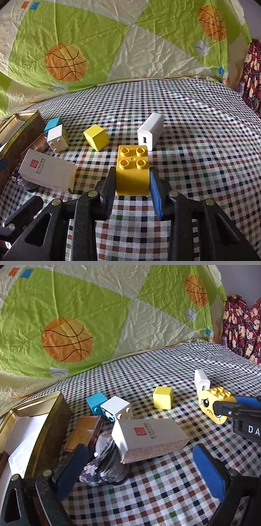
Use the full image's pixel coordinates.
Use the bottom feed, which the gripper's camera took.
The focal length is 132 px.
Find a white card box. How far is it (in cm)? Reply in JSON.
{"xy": [150, 437], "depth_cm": 12.6}
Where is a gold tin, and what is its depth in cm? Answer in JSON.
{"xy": [42, 431], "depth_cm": 14.7}
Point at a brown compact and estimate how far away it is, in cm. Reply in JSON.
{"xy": [82, 433], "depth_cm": 18.1}
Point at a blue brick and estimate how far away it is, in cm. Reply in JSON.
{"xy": [95, 404], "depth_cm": 21.0}
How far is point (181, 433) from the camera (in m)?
0.144
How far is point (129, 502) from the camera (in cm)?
11.5
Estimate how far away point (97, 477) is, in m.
0.119
